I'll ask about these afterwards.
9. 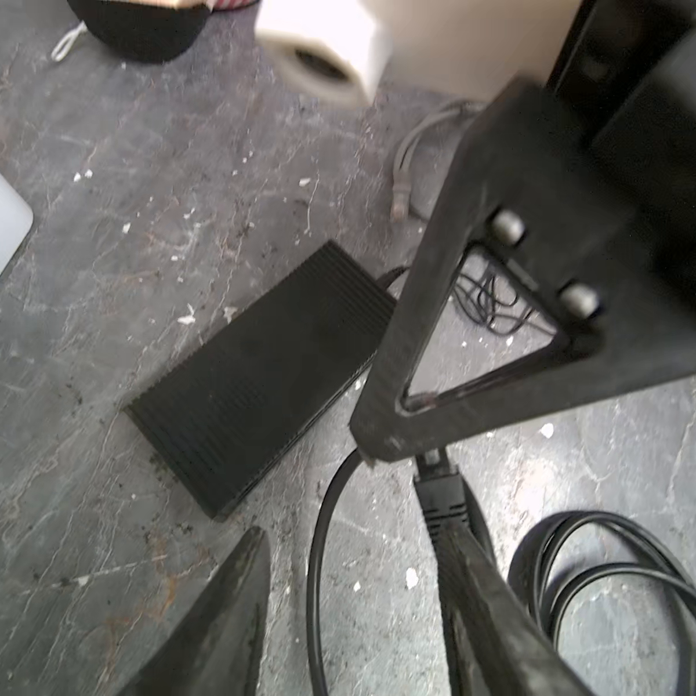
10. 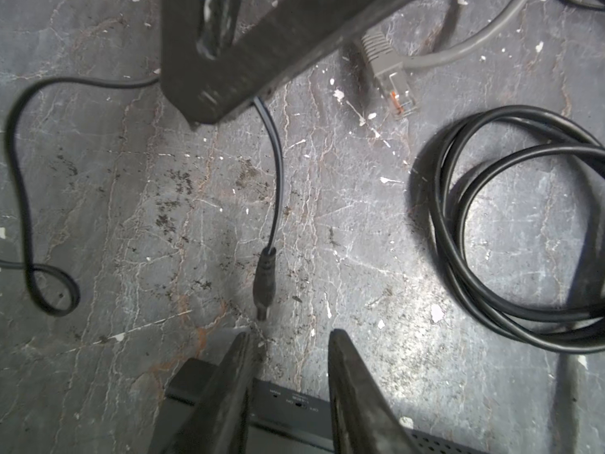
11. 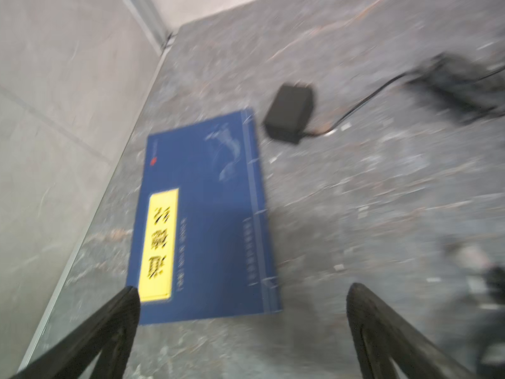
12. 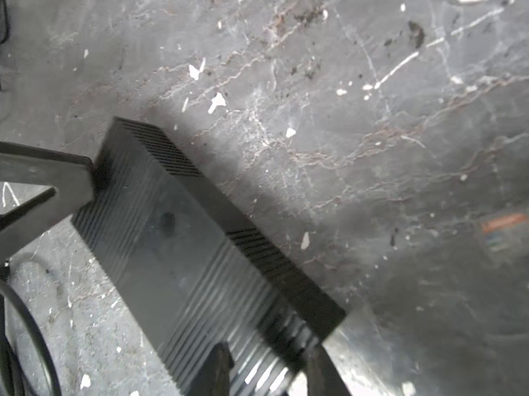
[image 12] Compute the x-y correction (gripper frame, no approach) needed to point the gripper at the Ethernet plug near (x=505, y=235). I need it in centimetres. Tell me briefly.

That's 6.5 cm to the right and 4.1 cm up.

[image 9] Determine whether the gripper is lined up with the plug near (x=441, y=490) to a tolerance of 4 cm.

Yes

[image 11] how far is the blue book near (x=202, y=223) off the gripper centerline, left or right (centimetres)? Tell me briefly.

Roughly 3.3 cm to the left.

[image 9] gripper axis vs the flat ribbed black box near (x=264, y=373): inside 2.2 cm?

No

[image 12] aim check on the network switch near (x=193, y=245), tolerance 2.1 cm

No

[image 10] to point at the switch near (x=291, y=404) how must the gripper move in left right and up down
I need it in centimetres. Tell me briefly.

Translate 0.2 cm to the right and 4.3 cm down.

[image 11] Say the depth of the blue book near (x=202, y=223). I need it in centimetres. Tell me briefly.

It's roughly 19.1 cm from the lens.

